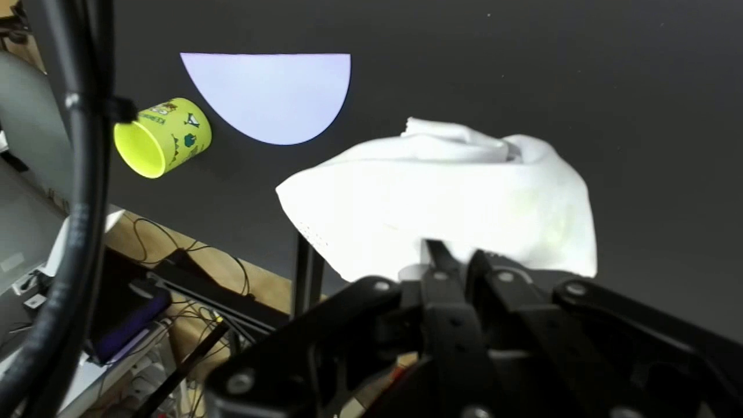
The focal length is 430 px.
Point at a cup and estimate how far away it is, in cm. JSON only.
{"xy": [158, 141], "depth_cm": 56.1}
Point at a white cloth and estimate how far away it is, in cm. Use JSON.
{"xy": [468, 189], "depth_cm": 15.7}
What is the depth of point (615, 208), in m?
0.465
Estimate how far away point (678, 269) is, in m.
0.474
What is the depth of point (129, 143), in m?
0.600
